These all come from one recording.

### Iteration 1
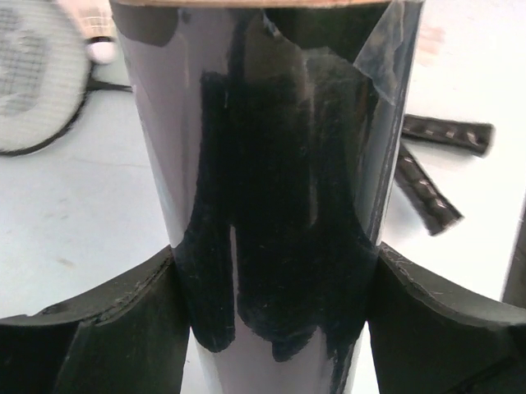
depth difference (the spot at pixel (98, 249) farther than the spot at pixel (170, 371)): 0.283 m

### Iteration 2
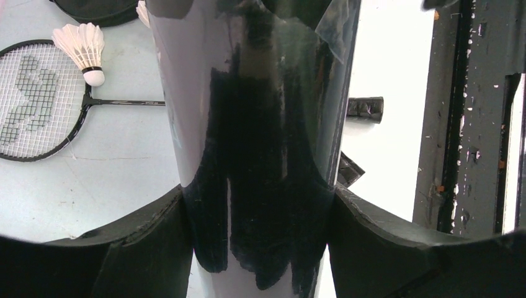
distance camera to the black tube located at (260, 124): 0.075 m
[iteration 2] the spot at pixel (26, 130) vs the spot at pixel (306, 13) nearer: The spot at pixel (306, 13)
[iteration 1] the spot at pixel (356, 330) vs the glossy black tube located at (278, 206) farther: The spot at pixel (356, 330)
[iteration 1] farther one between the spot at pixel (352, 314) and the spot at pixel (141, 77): The spot at pixel (352, 314)
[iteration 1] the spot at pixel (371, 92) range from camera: 0.070 m
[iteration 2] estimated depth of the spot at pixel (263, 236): 0.096 m
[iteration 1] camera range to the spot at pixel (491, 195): 0.322 m
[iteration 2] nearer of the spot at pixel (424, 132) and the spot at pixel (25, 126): The spot at pixel (424, 132)
